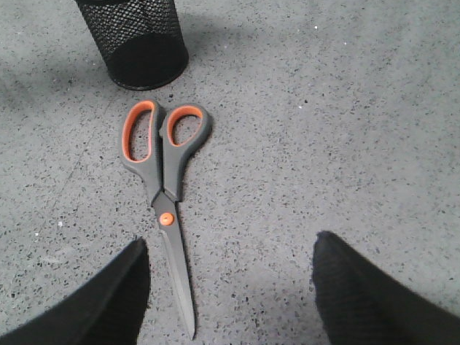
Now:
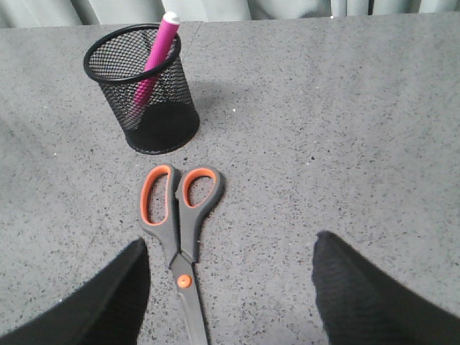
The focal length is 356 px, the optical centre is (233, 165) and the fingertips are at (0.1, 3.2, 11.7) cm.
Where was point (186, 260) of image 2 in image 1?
[169, 199]
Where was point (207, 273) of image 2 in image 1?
[190, 212]
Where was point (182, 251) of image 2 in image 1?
[165, 189]
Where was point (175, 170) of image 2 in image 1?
[160, 107]
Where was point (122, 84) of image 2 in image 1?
[103, 4]
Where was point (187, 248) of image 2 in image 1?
[170, 186]
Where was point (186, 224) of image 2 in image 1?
[170, 163]
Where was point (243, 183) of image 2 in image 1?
[231, 124]
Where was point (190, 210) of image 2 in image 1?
[175, 149]
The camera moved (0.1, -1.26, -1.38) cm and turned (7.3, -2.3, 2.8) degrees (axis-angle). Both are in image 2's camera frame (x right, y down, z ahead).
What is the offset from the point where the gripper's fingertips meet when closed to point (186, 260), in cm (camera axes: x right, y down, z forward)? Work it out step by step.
Match in image 1: (169, 199)
Lens distortion: small
Without the rotation = (169, 199) rotated by (-7.3, 2.3, -2.8) degrees = (185, 248)
Shift in y = 248 - 260 = -12 px
Pixels from centre = 248 - 165 = 83 px
Depth = (focal length × move down - pixels from centre × move ahead) / shift = (356 × (-1.26) - 83 × (-1.38)) / (-12) = (-448.56 - (-114.54)) / (-12) = -334.02 / (-12) = 27.8 cm
Right of the camera = (x - centre x) × depth / focal length = (186 - 233) × 27.8 / 356 = -3.7 cm
Down from the camera = (y - centre y) × depth / focal length = (260 - 165) × 27.8 / 356 = 7.4 cm
From the fingertips = (right, down, depth) - fingertips = (-3.7, 7.4, 27.8) - (0.1, 3.2, 11.7) = (-3.8, 4.2, 16.1) cm
Would closing now pinch that exact spot? no
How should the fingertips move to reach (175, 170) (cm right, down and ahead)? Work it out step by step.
Match in image 1: (160, 107)
Lens distortion: small, but the point shifts too little to triangulate reliably
Estimated depth ≈ 33.8 cm
Right of the camera = (x - centre x) × depth / focal length = (175 - 233) × 33.8 / 356 = -5.5 cm
Down from the camera = (y - centre y) × depth / focal length = (170 - 165) × 33.8 / 356 = 0.5 cm
From the fingertips = (right, down, depth) - fingertips = (-5.5, 0.5, 33.8) - (0.1, 3.2, 11.7) = (-5.6, -2.7, 22.1) cm
Would closing now pinch that exact spot? no
